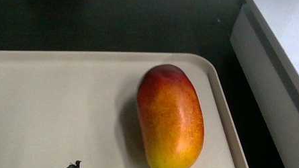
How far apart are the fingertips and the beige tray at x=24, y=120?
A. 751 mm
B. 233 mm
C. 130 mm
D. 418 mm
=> B
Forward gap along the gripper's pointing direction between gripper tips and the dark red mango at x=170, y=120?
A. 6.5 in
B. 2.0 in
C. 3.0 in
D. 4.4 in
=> D
